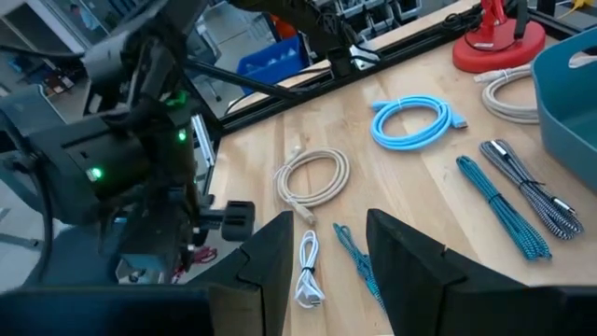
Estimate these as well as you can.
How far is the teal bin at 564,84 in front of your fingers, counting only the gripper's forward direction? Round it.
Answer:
29 cm ahead.
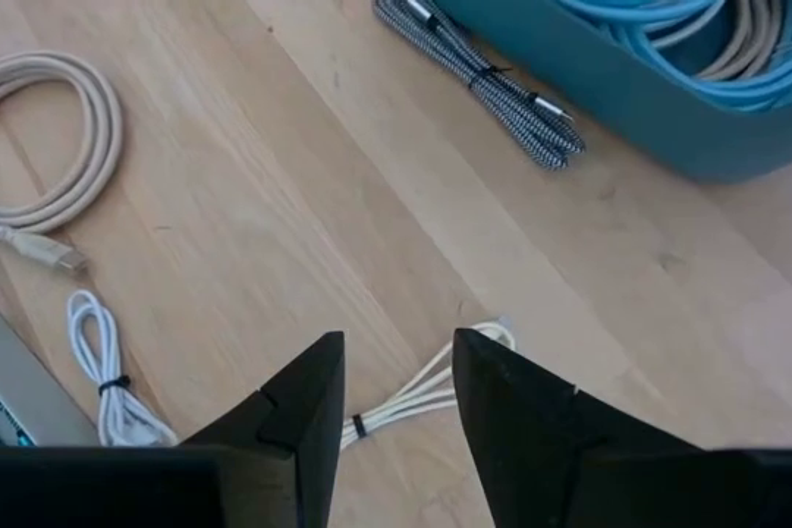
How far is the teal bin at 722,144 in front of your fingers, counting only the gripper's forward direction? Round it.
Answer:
13 cm ahead.
